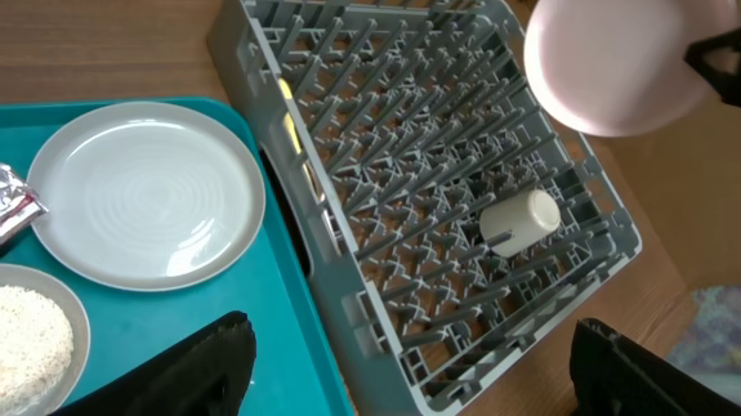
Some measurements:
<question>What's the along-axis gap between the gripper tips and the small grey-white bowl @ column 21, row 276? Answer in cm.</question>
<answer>16.5</answer>
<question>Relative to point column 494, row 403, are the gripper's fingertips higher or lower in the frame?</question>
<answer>Higher.</answer>
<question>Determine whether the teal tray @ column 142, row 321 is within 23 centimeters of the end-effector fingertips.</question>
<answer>No.</answer>
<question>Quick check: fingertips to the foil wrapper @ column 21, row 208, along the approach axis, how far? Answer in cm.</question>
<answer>19.5</answer>
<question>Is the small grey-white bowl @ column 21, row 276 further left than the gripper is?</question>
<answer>Yes.</answer>
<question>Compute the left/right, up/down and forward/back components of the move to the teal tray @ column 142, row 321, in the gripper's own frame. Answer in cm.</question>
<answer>left 22.7, down 18.4, forward 19.1</answer>
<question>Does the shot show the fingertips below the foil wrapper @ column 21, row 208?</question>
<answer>Yes.</answer>
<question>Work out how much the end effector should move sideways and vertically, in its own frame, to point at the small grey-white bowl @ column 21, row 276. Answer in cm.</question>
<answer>left 27.8, down 11.6</answer>
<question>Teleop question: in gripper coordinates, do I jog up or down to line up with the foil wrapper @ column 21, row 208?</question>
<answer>down</answer>
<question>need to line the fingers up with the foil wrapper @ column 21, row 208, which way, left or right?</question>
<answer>left</answer>
